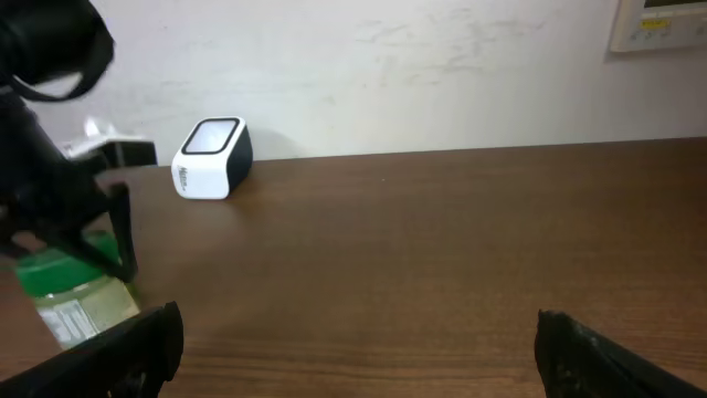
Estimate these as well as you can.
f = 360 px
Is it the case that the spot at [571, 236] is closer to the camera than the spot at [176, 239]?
yes
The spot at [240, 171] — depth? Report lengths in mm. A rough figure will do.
557 millimetres
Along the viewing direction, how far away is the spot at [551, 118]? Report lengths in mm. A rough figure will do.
565 millimetres
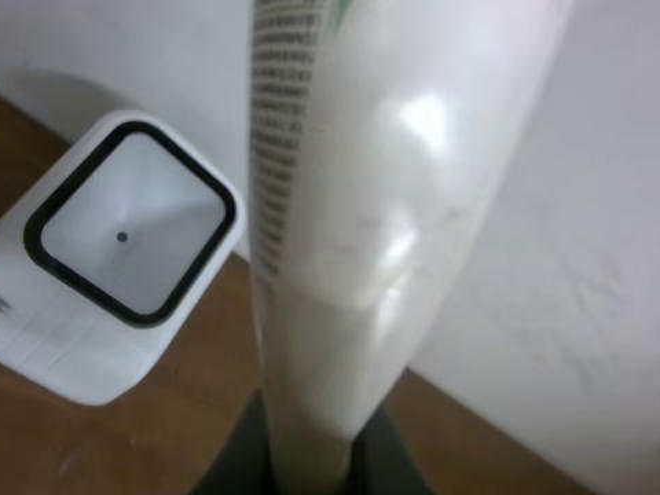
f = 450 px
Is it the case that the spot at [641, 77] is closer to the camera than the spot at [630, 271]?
yes
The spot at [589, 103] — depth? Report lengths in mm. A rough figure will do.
219 millimetres
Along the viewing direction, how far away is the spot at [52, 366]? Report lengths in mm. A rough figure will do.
209 millimetres
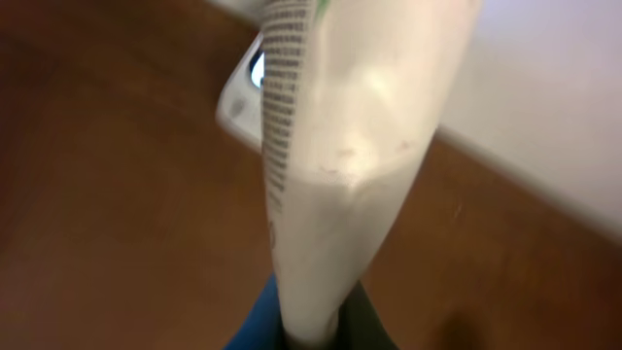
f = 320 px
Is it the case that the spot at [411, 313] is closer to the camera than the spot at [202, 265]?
no
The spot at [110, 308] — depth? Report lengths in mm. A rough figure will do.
263 millimetres
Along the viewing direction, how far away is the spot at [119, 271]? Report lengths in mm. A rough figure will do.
272 millimetres
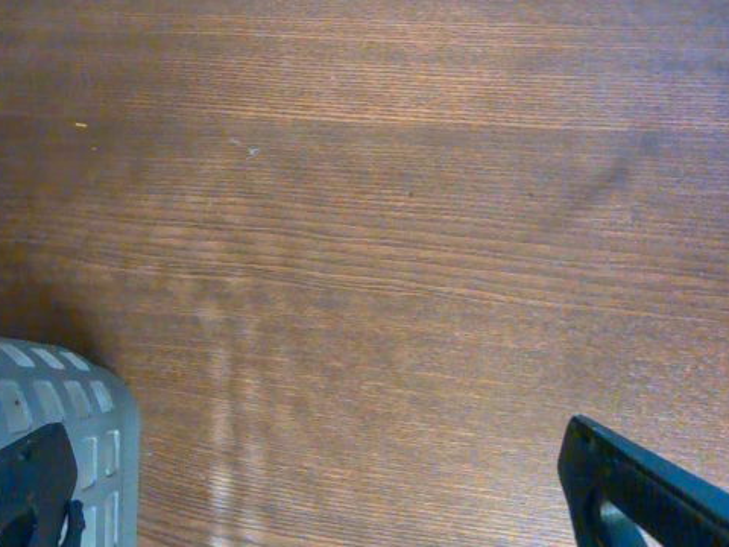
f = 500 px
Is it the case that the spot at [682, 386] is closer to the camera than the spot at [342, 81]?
yes
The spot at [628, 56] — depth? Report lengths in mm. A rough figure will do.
301 millimetres
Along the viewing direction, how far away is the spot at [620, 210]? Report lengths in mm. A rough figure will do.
288 millimetres
